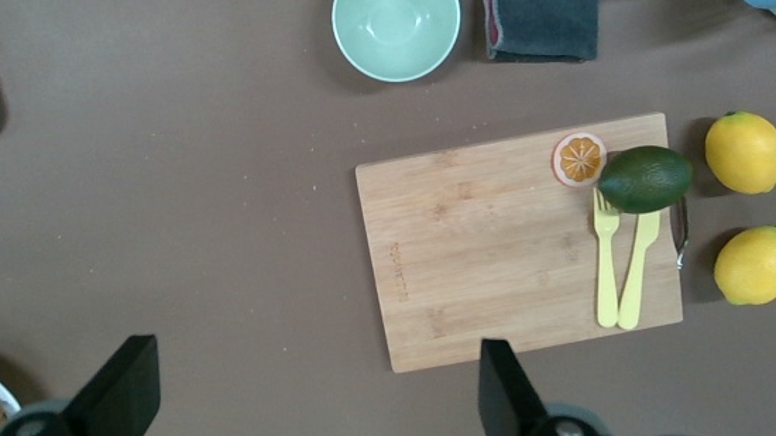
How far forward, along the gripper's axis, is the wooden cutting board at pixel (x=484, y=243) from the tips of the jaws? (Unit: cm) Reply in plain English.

The wooden cutting board at pixel (x=484, y=243) is 41.0 cm ahead.

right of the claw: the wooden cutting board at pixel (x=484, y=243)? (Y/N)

Y

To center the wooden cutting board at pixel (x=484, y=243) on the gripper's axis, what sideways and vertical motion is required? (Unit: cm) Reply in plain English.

The sideways and vertical offset from the gripper's axis to the wooden cutting board at pixel (x=484, y=243) is 14.7 cm right and 8.4 cm down.

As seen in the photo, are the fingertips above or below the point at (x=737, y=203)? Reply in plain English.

In the photo, the fingertips are below the point at (x=737, y=203).

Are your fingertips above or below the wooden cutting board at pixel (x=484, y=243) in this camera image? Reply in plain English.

In the camera image, the fingertips are below the wooden cutting board at pixel (x=484, y=243).

